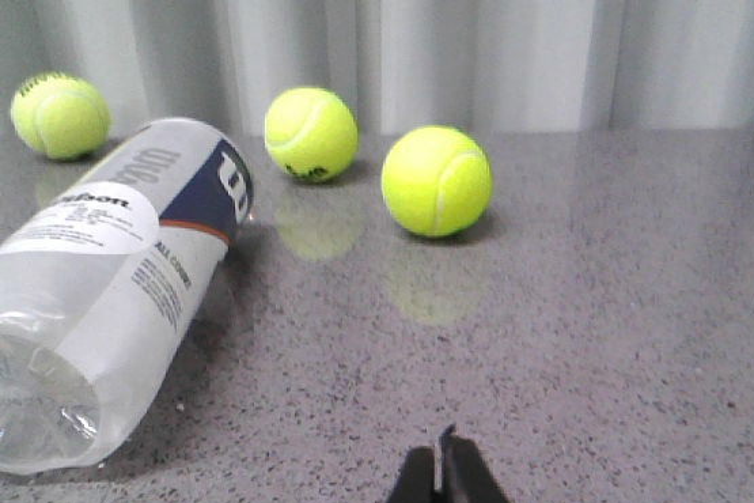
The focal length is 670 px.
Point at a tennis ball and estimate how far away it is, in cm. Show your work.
Position in the image: (313, 135)
Opposite edges: (311, 87), (311, 181)
Span in the image = 181 - 87 = 94 px
Actual span ≈ 6.8 cm
Distance = focal length × actual span / span in the image = 670 × 6.8 / 94 = 48.5 cm
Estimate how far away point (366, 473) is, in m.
0.246
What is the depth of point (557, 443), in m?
0.261
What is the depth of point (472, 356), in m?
0.311
